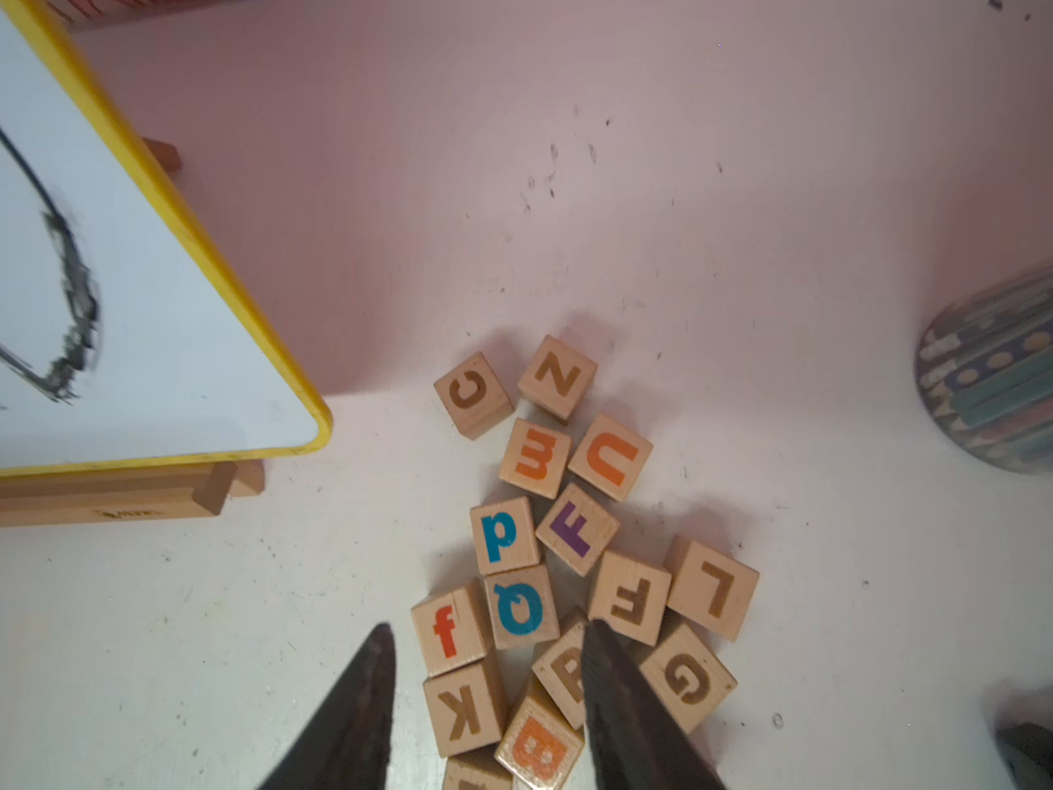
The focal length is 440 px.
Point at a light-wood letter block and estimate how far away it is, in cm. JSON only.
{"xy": [472, 396], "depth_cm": 22.9}
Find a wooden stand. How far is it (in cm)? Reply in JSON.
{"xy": [156, 492], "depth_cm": 20.9}
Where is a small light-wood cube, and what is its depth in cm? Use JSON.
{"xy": [613, 453], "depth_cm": 20.8}
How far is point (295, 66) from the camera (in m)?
0.330
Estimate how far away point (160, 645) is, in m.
0.257
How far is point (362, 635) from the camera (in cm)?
24.1
